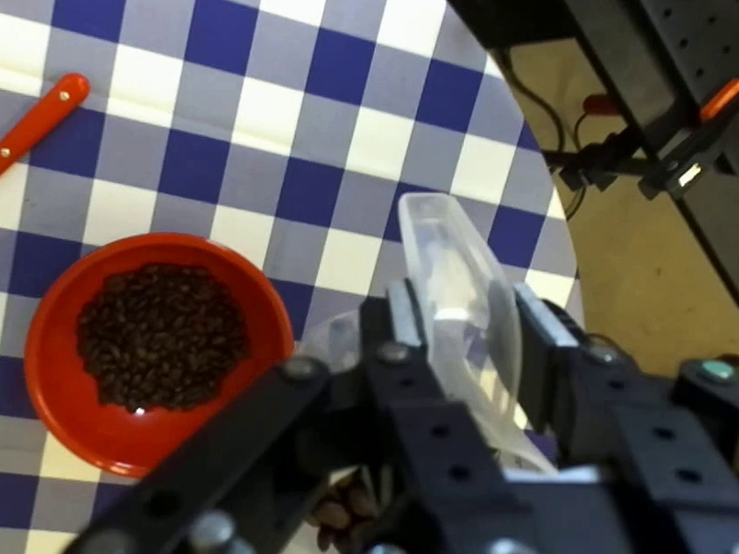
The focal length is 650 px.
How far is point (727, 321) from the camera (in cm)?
151.9
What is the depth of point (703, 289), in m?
1.487
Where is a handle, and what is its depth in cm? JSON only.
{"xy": [70, 91], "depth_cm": 40.9}
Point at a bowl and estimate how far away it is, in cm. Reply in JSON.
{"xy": [125, 440], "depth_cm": 44.1}
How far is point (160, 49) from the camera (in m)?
0.423
